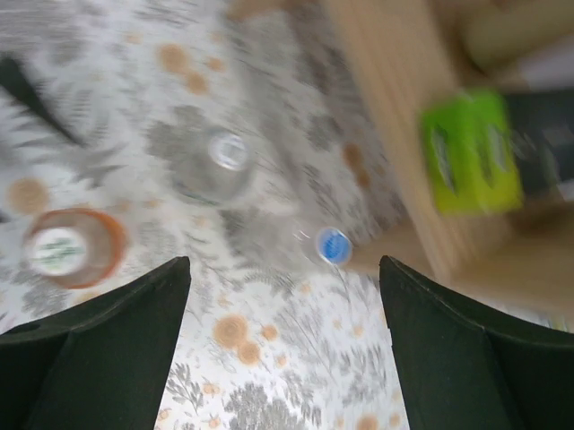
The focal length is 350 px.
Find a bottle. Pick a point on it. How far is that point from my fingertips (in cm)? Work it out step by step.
Where the fingertips would meet: pixel (284, 264), depth ≈ 14.9 cm
Bottle: pixel (293, 244), depth ≈ 51.2 cm
Ahead = object depth - fingertip depth = 51.2 - 14.9 = 36.3 cm
Right of the fingertips ≈ 1.1 cm
Down from the fingertips ≈ 1.7 cm
Distance = sqrt(ahead^2 + right^2 + down^2) = sqrt(36.3^2 + 1.1^2 + 1.7^2) = 36.4 cm
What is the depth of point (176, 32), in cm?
45.3
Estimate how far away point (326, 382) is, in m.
0.53
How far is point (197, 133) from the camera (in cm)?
46.2
